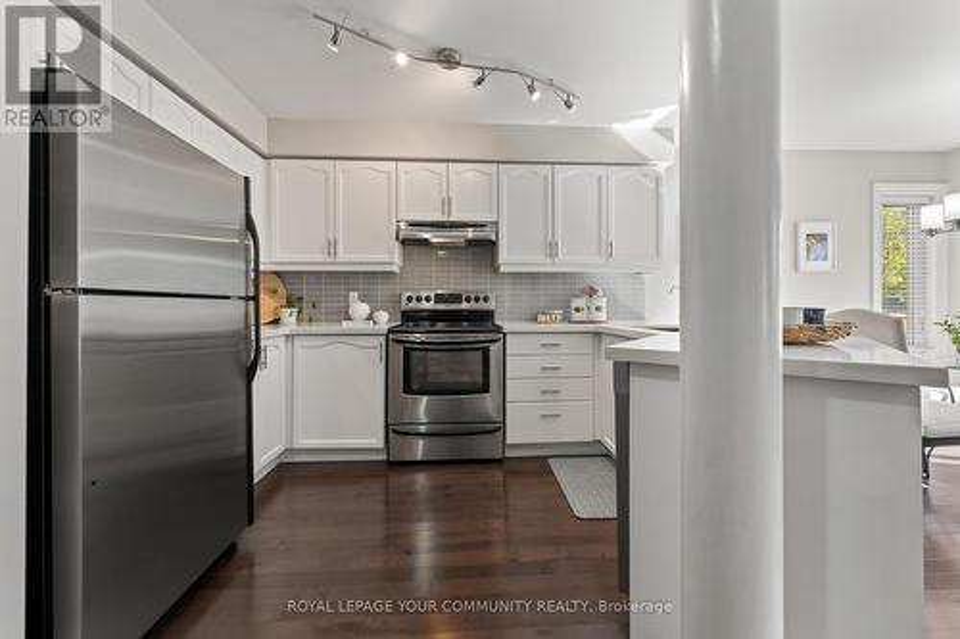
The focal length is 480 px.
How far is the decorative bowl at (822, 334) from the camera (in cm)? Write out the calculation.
Endpoints: (782, 336), (853, 330)
True size ≈ 20.3 cm
Size in the image = √((853 - 782)² + (336 - 330)²) = 71 px
Distance = focal length × true size / size in the image = 480 × 20.3 / 71 = 137.2 cm
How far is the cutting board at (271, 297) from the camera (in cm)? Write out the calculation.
Endpoints: (272, 272), (272, 323)
True size ≈ 39.0 cm
Size in the image = 323 - 272 = 51 px
Distance = focal length × true size / size in the image = 480 × 39.0 / 51 = 367.1 cm
